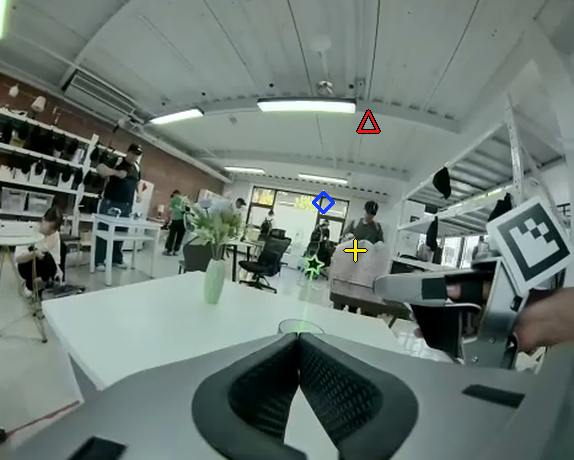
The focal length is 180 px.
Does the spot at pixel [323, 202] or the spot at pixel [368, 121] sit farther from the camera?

spot at pixel [323, 202]

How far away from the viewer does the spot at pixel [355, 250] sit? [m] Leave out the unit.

2.41

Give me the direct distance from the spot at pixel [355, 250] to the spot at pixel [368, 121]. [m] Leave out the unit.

2.29

